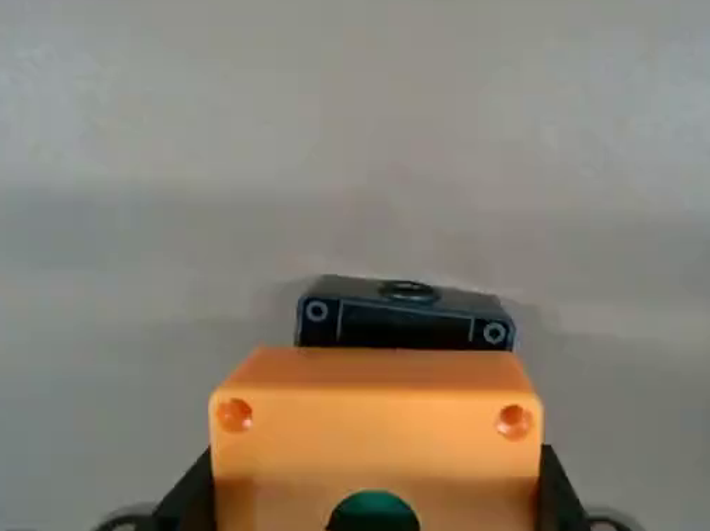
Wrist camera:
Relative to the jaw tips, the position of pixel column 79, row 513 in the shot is lower.
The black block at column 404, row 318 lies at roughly 6.8 inches from the camera.
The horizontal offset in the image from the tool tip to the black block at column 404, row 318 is 0.2 inches right.
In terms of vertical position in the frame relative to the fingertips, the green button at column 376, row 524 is further down.
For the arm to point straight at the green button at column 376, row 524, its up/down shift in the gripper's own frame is 0.1 inches down.
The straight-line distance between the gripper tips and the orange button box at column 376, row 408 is 1.6 inches.
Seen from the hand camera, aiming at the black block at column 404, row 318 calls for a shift up.
